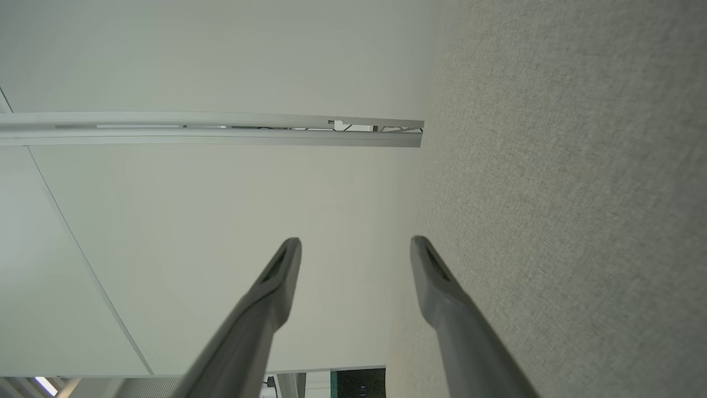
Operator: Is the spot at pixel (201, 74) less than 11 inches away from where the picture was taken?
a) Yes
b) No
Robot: b
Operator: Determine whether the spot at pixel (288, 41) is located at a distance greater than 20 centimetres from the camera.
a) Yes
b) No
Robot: a
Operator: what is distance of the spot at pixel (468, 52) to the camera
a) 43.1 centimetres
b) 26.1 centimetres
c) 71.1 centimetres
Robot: b
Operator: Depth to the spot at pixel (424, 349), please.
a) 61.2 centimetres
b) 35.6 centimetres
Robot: b
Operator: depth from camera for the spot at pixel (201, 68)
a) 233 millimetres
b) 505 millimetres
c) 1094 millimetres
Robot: b
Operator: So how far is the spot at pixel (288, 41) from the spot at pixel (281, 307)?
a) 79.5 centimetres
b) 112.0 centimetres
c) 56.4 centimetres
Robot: c
